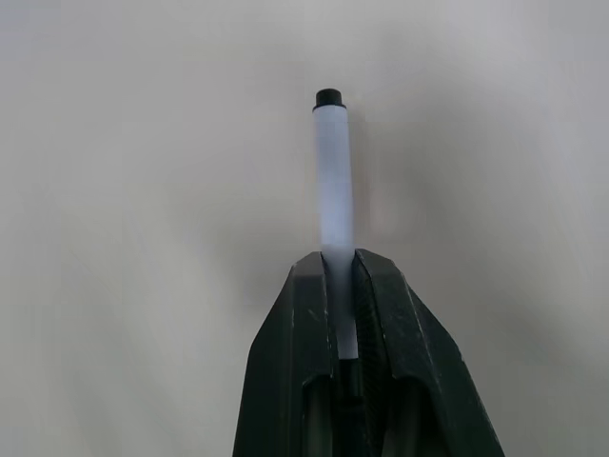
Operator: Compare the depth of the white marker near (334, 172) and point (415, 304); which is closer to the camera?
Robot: Point (415, 304) is closer.
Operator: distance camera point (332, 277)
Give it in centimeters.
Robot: Roughly 9.0 centimeters from the viewpoint.
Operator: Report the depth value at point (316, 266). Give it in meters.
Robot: About 0.084 meters.
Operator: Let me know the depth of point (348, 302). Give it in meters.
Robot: Depth: 0.088 meters.
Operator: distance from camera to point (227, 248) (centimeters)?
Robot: It's about 11.6 centimeters away.
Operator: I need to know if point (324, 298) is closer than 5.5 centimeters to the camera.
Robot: no
